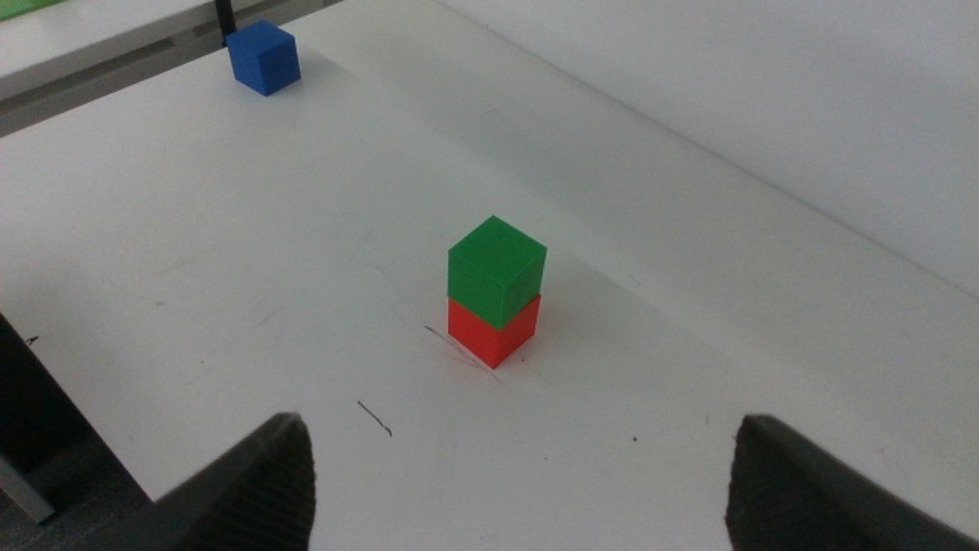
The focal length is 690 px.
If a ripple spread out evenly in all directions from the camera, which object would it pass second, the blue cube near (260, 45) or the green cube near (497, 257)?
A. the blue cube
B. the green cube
A. the blue cube
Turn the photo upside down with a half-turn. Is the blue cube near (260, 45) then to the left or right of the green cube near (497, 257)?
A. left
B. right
B. right
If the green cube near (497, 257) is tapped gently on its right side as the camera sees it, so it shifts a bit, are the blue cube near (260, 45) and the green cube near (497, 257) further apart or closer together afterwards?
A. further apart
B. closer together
B. closer together
